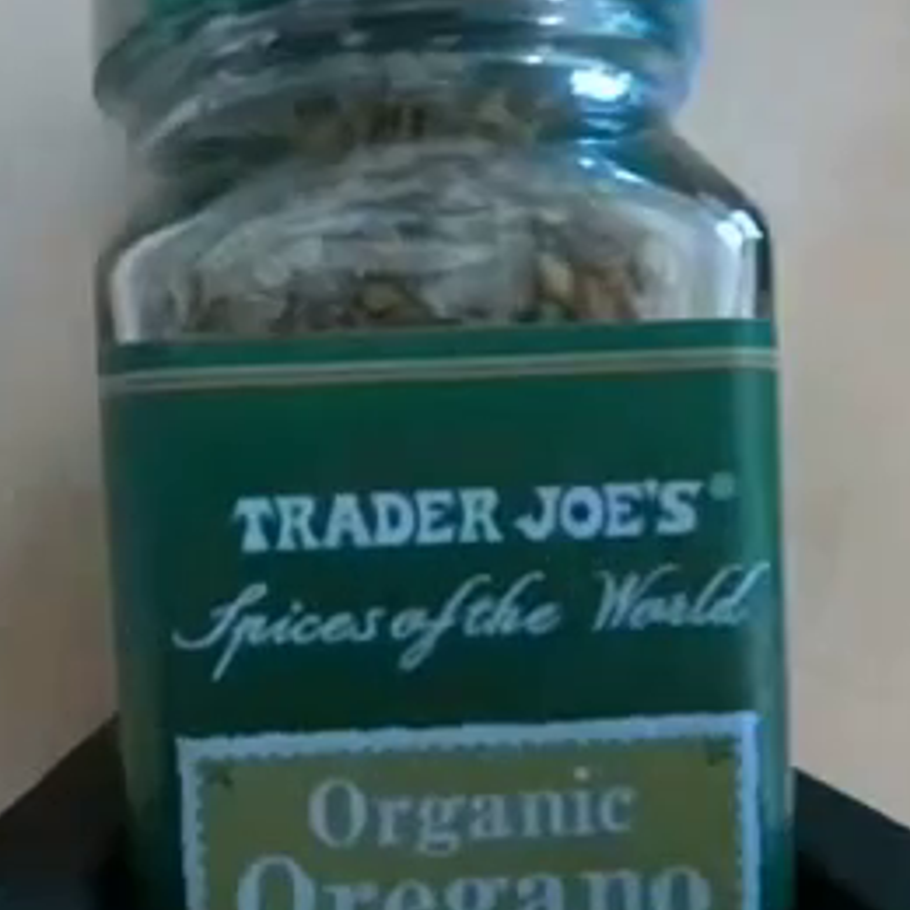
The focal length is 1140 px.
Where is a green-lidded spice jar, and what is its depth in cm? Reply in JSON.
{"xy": [439, 334], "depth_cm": 6.7}
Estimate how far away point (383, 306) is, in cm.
6.7
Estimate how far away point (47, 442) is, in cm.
10.5
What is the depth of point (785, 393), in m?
0.11
